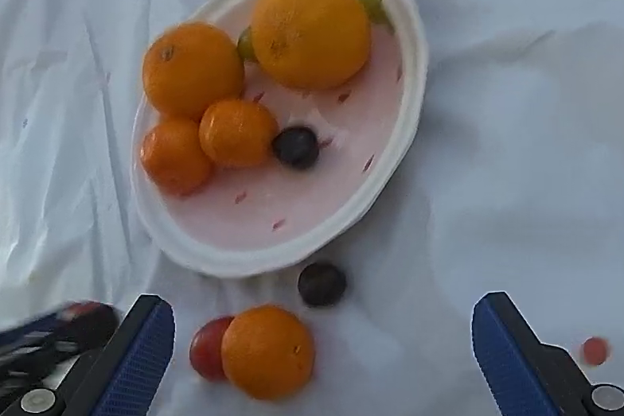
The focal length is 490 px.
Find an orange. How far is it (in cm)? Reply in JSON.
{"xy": [193, 66], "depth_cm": 26.7}
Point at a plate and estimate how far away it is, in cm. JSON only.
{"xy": [251, 220], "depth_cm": 26.7}
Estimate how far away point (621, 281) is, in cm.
15.3
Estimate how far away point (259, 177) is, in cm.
27.6
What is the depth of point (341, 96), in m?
0.264
